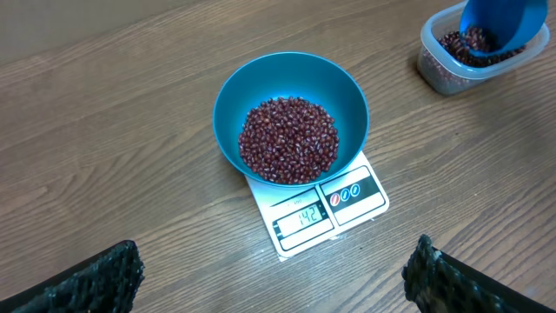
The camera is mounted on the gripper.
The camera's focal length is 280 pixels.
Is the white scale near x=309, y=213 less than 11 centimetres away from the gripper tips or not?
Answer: No.
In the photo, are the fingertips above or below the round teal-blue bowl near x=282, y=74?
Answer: Below.
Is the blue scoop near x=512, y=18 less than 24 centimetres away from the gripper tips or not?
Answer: No.
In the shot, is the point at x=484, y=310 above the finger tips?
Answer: No.
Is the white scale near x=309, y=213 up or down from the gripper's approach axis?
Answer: Down.
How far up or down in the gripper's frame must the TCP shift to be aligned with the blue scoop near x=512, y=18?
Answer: 7.4 centimetres up.
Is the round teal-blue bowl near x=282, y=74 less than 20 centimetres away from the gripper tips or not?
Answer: No.
